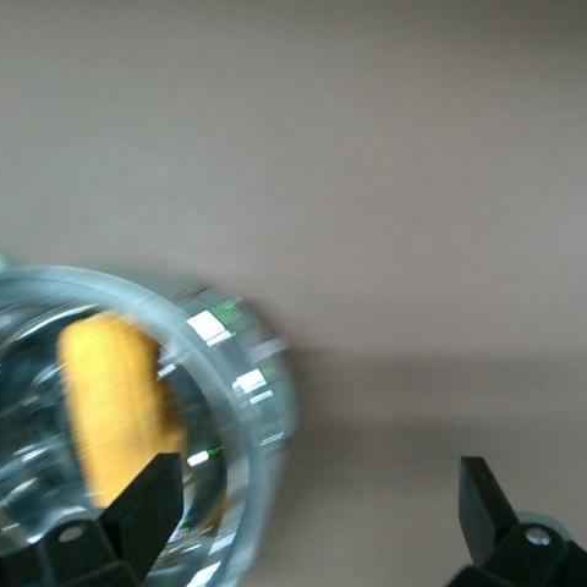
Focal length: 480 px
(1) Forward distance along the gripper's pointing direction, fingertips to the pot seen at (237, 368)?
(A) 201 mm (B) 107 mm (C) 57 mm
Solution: B
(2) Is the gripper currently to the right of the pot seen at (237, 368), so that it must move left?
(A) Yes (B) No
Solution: A
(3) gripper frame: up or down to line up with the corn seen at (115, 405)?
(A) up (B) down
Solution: B
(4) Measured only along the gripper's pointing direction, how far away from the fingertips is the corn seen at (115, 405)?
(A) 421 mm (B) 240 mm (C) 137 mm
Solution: C
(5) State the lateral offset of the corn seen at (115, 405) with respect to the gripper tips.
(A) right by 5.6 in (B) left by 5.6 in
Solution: B
